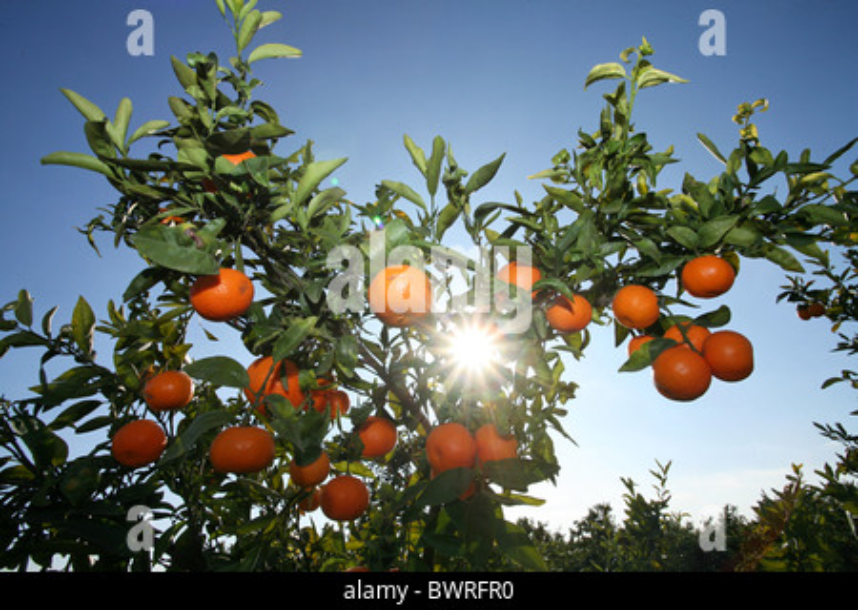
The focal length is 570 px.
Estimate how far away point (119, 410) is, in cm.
74.0
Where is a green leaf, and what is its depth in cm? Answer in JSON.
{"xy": [174, 250], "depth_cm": 48.8}
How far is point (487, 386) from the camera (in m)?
0.586
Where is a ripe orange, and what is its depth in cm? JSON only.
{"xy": [243, 450], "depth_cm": 56.2}
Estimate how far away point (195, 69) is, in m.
0.566
